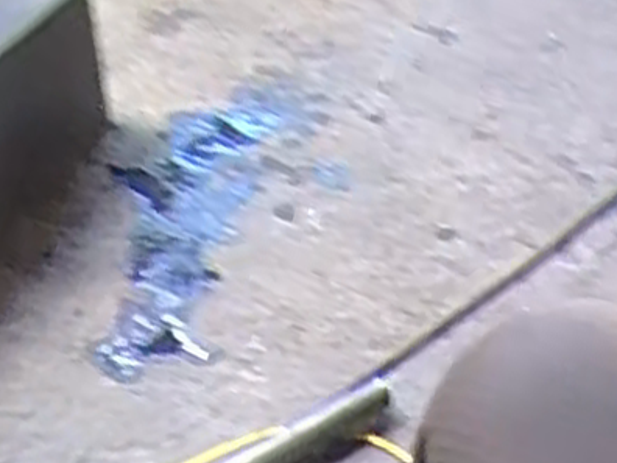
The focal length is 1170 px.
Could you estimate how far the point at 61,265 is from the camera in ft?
3.59

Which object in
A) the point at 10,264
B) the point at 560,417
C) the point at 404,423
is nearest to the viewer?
the point at 560,417

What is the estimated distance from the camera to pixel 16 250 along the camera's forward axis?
42.33 inches

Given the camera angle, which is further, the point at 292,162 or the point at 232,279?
the point at 292,162

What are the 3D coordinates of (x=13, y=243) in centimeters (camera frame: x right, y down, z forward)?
(-27.1, 1.2, 107.4)

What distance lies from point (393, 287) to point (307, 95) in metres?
0.30

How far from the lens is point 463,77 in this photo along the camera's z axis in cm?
134.4

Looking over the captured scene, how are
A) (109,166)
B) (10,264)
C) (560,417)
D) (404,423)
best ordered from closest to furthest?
(560,417), (404,423), (10,264), (109,166)

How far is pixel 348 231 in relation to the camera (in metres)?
1.15

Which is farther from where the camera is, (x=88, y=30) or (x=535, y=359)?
(x=88, y=30)

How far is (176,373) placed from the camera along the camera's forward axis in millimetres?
1007

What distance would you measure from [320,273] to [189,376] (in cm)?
17.2

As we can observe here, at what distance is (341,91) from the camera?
129.3cm

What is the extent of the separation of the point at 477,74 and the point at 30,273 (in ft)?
1.87

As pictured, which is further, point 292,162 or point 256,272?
point 292,162

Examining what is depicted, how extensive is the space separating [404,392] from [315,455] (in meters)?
0.10

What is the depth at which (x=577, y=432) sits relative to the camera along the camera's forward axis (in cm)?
41.7

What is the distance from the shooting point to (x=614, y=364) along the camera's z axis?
430mm

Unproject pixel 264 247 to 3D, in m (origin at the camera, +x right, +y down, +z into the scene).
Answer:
(-0.043, 0.015, 1.127)

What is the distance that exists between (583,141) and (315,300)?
364mm

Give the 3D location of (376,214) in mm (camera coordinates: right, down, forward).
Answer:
(68, -17, 1160)

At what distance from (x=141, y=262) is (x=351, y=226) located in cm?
21.1

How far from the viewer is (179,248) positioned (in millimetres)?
1100
